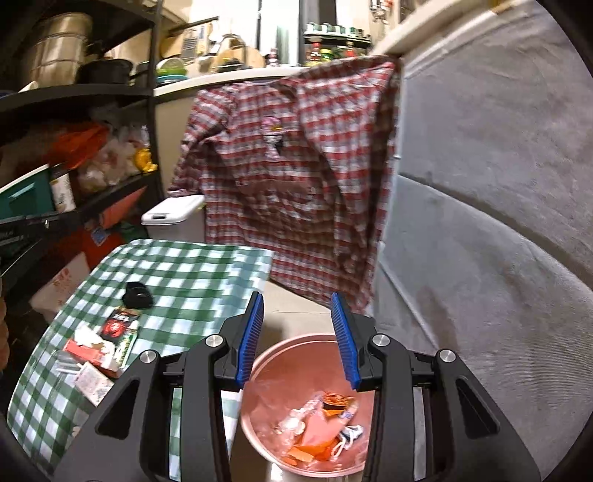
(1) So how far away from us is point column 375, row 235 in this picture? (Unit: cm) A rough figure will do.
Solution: 52 cm
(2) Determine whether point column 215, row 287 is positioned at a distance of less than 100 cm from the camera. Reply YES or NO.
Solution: YES
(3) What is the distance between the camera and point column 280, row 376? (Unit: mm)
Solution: 361 mm
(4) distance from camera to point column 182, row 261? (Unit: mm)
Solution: 498 mm
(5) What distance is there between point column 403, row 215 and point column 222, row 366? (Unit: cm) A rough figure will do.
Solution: 39 cm
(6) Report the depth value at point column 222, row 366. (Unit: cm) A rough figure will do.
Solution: 6 cm
